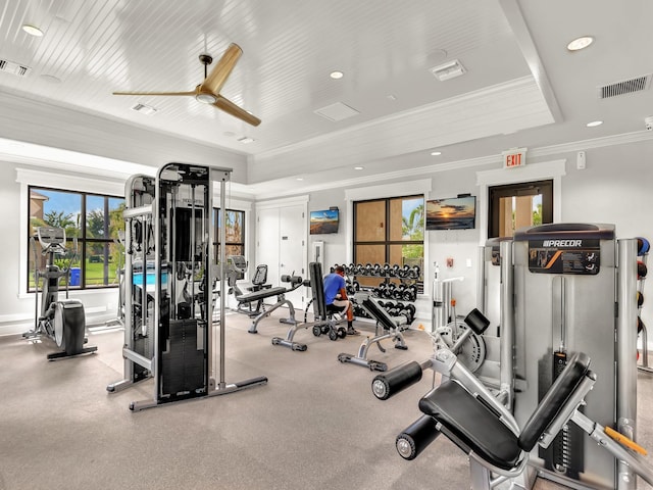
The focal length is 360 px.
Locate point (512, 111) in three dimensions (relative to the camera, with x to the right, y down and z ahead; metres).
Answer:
(2.09, -1.50, 4.03)

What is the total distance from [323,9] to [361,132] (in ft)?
8.84

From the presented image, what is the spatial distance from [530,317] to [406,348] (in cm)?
279

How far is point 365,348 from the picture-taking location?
4.21 m

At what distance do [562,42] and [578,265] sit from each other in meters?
1.56

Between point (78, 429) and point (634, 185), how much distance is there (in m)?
6.26

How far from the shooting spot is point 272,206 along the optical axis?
853 centimetres

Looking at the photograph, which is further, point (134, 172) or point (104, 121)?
point (134, 172)

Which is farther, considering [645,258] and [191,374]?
[645,258]

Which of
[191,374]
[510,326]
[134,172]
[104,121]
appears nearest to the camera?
[510,326]

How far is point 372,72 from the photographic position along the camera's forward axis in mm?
3734

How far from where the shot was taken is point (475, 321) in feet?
7.01

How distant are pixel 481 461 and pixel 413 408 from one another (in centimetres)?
177

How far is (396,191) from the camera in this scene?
21.2 ft

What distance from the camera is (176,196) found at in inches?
126

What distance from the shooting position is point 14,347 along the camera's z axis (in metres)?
4.74

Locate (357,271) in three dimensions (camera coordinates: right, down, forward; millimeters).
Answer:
(563, 471, 6492)

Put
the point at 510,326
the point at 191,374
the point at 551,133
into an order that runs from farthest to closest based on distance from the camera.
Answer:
1. the point at 551,133
2. the point at 191,374
3. the point at 510,326

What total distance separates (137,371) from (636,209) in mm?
6013

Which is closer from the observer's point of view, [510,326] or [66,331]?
[510,326]

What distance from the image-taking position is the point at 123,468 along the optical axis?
219 centimetres

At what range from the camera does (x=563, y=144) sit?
4.77 meters

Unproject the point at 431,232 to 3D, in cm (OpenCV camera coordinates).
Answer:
(176, -21, 605)
